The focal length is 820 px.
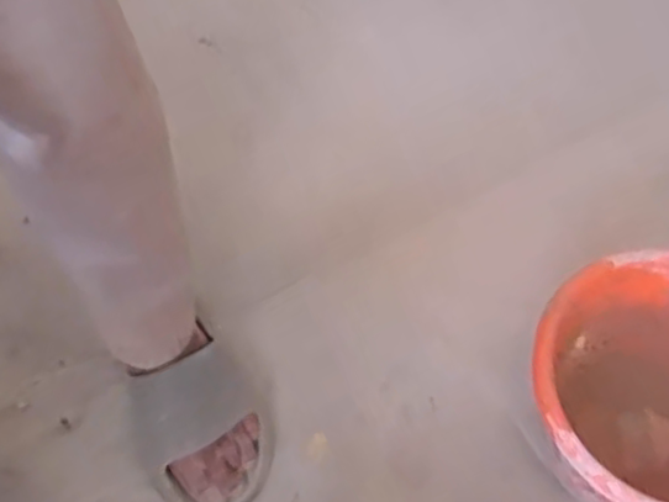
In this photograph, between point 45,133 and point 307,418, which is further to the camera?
point 307,418

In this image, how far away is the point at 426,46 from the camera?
1.10 meters

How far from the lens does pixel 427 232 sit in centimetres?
92.6

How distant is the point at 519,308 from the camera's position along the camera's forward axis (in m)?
0.86

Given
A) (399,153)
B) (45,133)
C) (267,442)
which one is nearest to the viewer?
(45,133)

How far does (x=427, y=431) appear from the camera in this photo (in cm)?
79.0

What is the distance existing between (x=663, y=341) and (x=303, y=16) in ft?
2.11

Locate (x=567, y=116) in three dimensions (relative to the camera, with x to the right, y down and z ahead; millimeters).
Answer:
(286, -163, 1019)

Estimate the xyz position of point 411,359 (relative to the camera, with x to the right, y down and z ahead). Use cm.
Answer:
(7.9, 11.2, 83.2)

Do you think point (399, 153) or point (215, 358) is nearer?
point (215, 358)

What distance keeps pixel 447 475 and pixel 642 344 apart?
21.9cm

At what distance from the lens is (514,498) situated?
0.76 meters

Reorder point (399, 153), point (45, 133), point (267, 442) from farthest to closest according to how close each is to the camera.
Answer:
point (399, 153) → point (267, 442) → point (45, 133)

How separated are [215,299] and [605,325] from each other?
0.38 m

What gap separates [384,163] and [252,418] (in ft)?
1.20

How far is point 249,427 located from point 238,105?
0.42 meters

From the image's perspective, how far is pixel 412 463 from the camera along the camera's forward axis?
770 millimetres

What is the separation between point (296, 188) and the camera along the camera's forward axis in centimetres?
93.0

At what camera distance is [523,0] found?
1.12 metres

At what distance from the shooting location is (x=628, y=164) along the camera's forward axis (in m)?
0.96

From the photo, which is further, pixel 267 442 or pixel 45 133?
pixel 267 442

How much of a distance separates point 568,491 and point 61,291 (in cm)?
55.2

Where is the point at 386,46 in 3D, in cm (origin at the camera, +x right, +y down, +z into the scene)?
(6.9, -26.5, 109.8)
